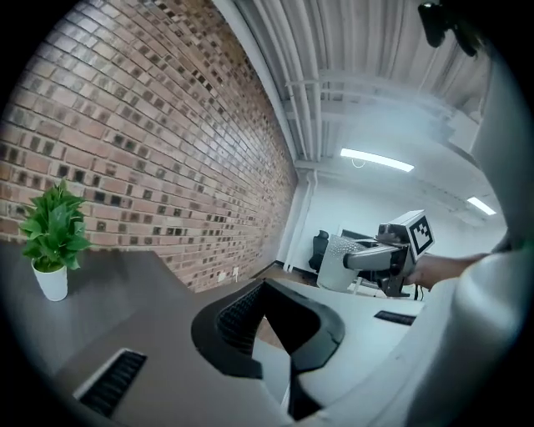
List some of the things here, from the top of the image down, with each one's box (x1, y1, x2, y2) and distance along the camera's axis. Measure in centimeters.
black office chair: [309, 230, 329, 273]; 264.3 cm
white perforated panel: [317, 235, 365, 292]; 17.9 cm

